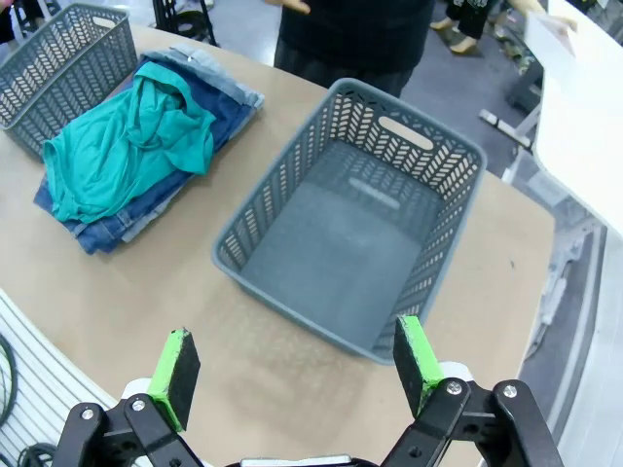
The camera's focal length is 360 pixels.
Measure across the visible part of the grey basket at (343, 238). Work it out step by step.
True size: about 22.0 cm
Opposite edges: (271, 167), (446, 267)
Apparent size = sqrt((446 - 271)^2 + (267 - 167)^2) = 202 px
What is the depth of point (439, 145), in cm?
45.1
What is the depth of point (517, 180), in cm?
161.3
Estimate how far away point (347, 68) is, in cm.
69.5
